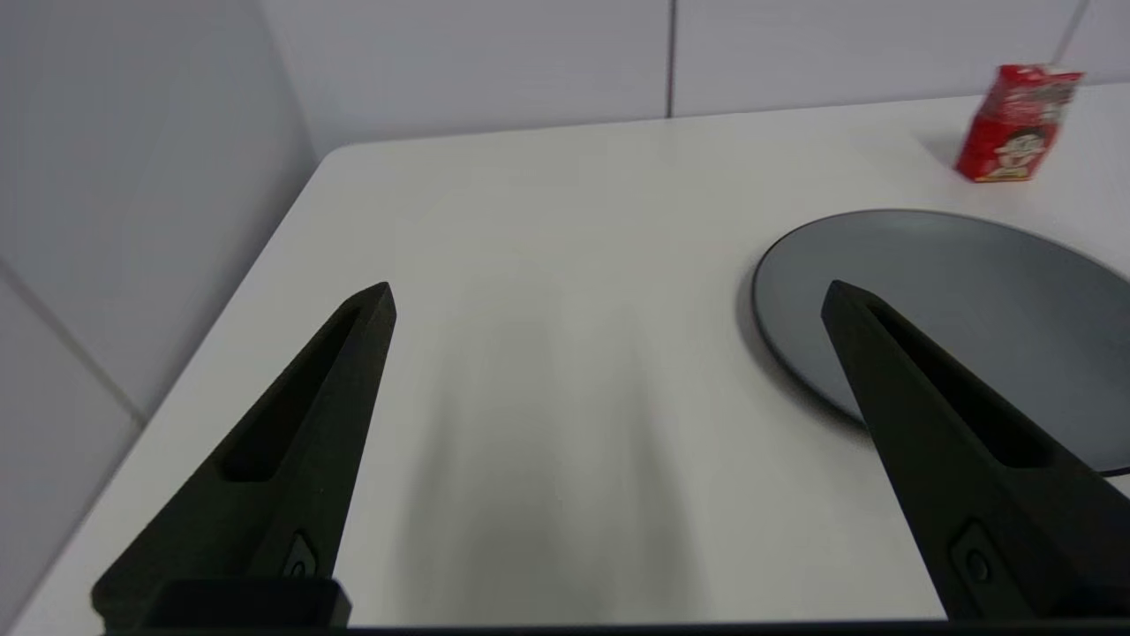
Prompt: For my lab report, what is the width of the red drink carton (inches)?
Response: 2.4

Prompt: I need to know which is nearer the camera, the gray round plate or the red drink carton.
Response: gray round plate

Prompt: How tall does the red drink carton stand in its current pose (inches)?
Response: 3.2

